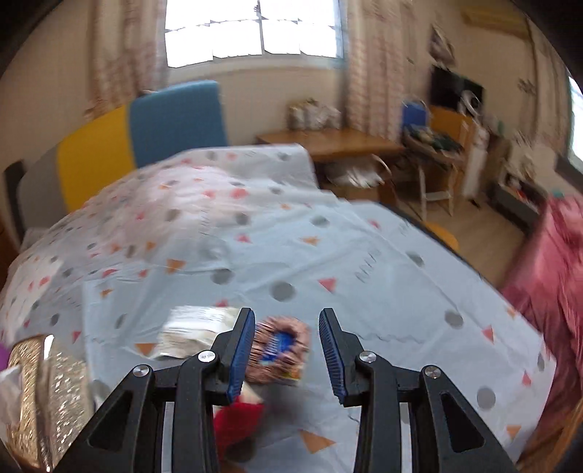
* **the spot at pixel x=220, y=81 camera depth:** 84.0 cm.
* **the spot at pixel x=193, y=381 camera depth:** 6.3 cm.
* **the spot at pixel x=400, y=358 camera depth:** 20.4 cm.
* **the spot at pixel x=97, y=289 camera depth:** 29.9 cm.
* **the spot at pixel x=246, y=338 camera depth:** 10.0 cm.
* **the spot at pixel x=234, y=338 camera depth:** 9.2 cm.
